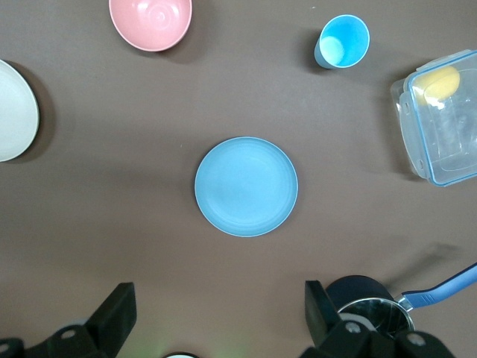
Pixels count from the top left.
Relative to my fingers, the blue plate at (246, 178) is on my right.
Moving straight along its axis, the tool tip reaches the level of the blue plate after 42 centimeters.
